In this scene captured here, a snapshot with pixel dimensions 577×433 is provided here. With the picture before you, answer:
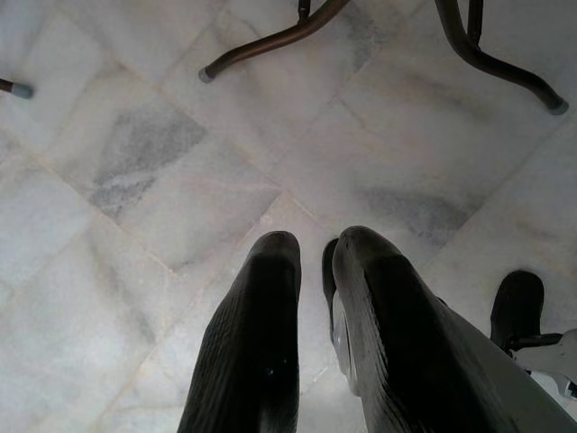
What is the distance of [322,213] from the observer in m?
0.659

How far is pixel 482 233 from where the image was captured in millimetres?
632

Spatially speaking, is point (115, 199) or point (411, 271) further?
point (115, 199)

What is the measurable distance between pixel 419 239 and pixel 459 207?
8.8 centimetres

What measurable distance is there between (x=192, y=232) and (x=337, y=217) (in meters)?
0.268

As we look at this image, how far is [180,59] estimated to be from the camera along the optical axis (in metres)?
0.701

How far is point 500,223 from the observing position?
630mm

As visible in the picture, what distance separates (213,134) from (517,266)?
58.5cm

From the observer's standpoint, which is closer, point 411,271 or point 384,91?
point 411,271

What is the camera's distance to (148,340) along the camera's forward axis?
0.679 meters

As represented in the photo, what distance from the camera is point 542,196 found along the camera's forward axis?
62.8cm

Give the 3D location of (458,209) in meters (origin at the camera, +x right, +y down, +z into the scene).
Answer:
(0.290, -0.010, 0.638)

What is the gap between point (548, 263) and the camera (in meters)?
0.618

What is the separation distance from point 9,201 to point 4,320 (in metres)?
0.234

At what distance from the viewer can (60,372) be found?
0.697 meters

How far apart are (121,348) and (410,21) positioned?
2.633 feet

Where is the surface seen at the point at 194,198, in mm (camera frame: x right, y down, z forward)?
(-182, -33, 685)

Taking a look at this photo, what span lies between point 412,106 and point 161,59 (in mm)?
481

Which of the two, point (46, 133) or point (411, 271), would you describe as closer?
point (411, 271)

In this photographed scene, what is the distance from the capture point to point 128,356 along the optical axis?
682 millimetres

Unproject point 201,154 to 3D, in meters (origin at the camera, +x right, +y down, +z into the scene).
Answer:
(-0.169, -0.114, 0.689)
